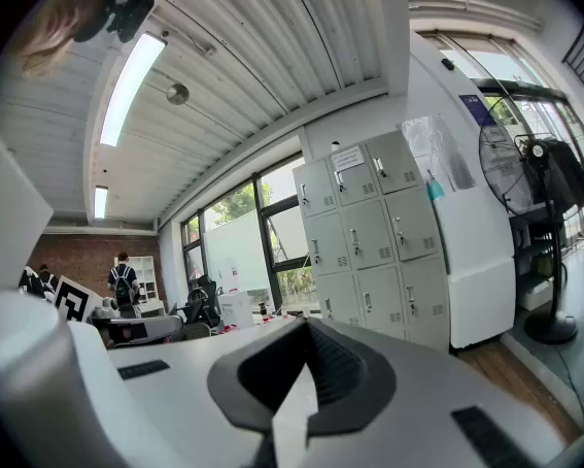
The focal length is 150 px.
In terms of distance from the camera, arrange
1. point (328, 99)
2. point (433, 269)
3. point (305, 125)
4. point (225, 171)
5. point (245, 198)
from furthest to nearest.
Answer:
point (245, 198), point (225, 171), point (305, 125), point (328, 99), point (433, 269)

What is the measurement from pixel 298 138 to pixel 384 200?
149.3cm

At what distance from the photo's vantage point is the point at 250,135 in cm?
202.0

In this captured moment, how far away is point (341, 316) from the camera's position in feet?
3.282

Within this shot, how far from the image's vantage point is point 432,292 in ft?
2.361

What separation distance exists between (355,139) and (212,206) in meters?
2.902

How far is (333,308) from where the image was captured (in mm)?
1035

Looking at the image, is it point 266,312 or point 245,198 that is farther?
point 245,198

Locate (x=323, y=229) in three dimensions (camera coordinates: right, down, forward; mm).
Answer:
(231, -35, 1113)

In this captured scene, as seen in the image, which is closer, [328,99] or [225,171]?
[328,99]

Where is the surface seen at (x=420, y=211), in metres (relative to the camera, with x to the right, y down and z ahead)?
(0.805, -0.152, 0.795)

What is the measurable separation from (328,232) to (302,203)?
12.31 inches

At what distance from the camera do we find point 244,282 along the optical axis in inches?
100.11

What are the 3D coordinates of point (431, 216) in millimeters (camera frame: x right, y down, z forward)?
(863, -119, 760)

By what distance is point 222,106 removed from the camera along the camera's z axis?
146.5 centimetres

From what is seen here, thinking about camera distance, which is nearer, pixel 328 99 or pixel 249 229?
pixel 328 99

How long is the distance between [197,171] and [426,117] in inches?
124.22

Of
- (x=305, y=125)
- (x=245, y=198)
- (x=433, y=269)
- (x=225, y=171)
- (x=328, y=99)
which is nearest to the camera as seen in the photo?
(x=433, y=269)

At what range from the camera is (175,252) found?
333.2cm

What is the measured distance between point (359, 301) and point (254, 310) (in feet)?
6.051

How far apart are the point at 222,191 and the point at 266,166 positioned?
39.69 inches

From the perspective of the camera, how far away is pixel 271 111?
1.696 meters

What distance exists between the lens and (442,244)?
72.5 centimetres
